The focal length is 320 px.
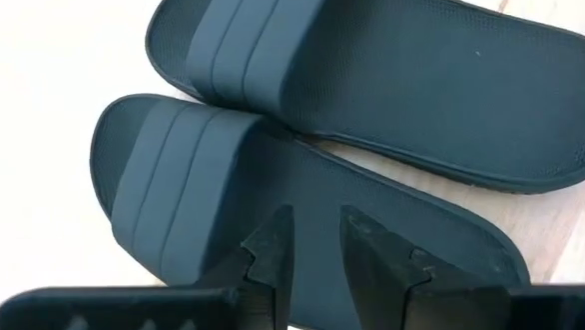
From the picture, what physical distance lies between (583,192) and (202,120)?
7.01 inches

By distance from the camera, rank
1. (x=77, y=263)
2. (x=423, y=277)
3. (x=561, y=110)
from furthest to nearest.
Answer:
1. (x=77, y=263)
2. (x=561, y=110)
3. (x=423, y=277)

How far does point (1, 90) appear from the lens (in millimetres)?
254

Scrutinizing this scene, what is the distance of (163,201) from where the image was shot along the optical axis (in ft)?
0.455

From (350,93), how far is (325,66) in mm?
18

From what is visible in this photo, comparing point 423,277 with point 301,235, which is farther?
point 301,235

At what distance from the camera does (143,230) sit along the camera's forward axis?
0.143m

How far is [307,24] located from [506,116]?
0.094 m

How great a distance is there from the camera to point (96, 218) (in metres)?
0.215

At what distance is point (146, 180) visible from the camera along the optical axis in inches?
5.77

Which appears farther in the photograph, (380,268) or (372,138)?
(372,138)

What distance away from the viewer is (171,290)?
0.036 m

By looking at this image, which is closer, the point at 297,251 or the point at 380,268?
the point at 380,268

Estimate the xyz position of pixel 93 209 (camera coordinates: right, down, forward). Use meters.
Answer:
(-0.135, 0.030, 0.216)

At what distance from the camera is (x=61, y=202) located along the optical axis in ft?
0.735

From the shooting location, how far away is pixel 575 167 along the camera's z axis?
0.420 ft

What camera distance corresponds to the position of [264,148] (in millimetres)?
163

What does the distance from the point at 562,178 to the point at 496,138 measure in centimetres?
2.8

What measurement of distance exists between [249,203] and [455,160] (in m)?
0.098

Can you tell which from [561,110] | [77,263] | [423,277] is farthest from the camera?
[77,263]

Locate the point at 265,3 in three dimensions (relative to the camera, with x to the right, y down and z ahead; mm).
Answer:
(-12, -70, 139)

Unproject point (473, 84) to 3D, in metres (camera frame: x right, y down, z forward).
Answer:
(0.081, -0.036, 0.144)

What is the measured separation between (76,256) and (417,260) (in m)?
0.230
